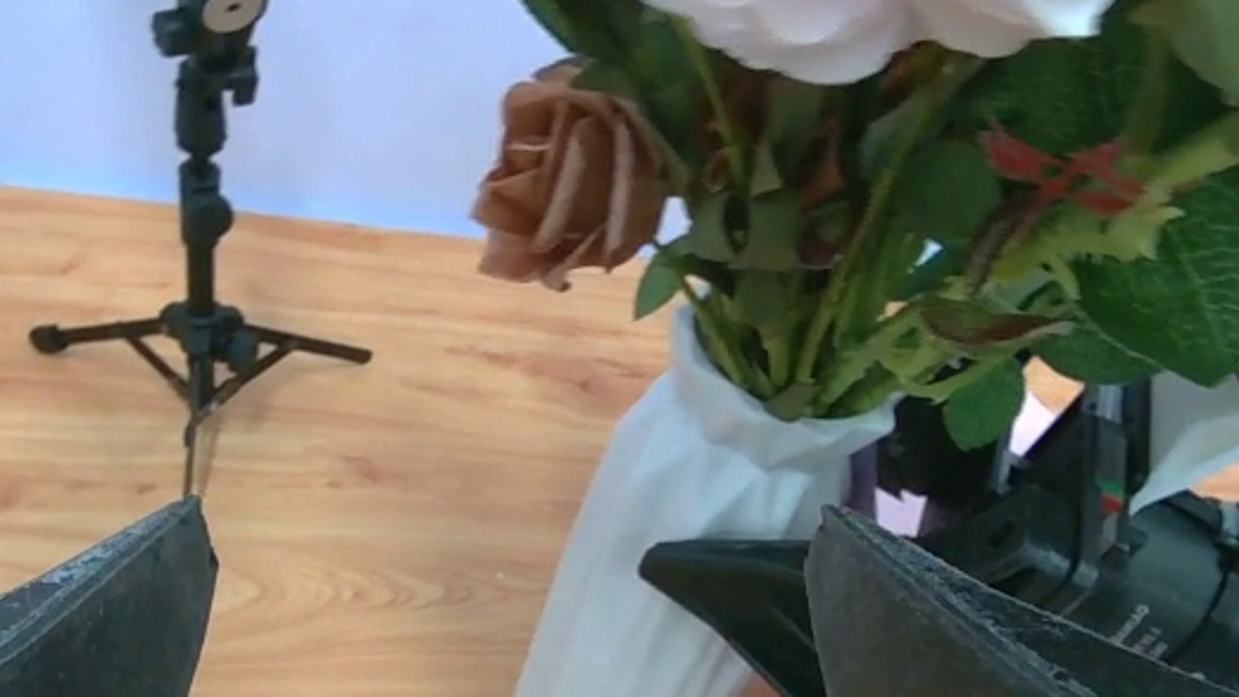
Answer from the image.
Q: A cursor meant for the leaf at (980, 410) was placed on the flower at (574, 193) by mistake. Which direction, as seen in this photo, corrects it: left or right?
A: Right
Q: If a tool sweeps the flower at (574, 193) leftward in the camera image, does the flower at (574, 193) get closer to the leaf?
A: No
